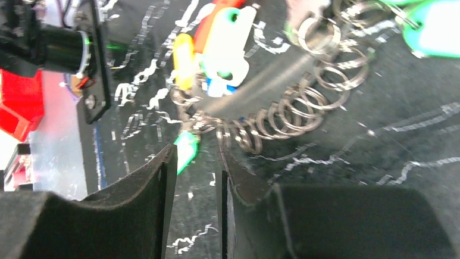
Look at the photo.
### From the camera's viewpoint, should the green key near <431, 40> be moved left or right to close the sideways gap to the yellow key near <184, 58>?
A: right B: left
B

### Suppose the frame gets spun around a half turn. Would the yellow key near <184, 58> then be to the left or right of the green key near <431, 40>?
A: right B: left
A

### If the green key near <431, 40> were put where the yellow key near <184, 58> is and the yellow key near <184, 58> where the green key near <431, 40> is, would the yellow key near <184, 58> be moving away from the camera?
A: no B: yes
A

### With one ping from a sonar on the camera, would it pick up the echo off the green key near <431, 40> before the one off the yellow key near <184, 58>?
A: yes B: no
A

